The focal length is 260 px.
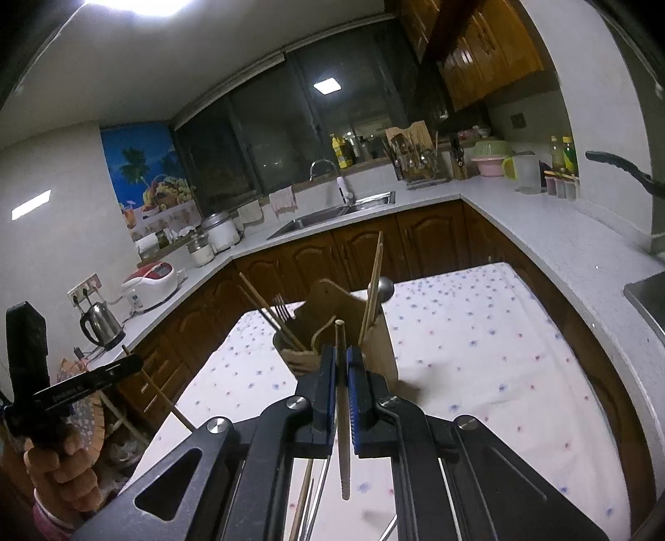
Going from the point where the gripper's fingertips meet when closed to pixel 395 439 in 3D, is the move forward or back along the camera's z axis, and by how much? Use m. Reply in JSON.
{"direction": "back", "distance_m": 0.067}

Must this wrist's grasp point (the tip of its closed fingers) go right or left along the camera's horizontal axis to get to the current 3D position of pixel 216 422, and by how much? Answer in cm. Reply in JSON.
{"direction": "left", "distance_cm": 3.7}

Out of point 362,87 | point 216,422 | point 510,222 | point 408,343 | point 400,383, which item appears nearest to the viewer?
point 216,422

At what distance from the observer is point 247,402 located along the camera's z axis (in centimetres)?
42.8

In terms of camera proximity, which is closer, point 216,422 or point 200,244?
point 216,422

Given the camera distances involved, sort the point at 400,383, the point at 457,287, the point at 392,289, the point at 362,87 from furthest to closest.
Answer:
the point at 362,87, the point at 457,287, the point at 400,383, the point at 392,289

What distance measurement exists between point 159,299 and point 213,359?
2.681ft

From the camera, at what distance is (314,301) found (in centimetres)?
36.0

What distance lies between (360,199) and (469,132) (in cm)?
94.1

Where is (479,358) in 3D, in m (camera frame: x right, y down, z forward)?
(0.220, 0.112, 0.343)

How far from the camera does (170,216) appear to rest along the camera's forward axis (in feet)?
5.922

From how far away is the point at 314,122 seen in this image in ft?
5.518

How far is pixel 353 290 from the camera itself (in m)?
1.496

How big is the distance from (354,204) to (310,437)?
1.650 metres

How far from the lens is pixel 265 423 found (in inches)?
2.56

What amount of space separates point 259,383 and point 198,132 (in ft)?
8.091

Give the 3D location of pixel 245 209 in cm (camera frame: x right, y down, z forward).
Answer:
(-75.9, -63.1, 195.6)

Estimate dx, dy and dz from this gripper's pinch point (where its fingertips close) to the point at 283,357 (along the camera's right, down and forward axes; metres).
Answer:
(-0.079, 0.067, 0.226)

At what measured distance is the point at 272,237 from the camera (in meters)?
1.567

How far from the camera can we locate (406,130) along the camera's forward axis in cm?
132.6

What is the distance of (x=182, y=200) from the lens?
1.956m

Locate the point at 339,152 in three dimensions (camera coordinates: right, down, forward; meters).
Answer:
(0.011, -0.911, 1.591)

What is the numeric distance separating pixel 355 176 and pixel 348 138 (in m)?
0.314

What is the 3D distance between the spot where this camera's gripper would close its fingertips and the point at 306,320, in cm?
25.5

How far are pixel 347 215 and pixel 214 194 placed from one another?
5.111 feet

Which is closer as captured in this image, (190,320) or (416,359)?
(416,359)

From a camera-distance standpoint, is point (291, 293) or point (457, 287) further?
point (291, 293)
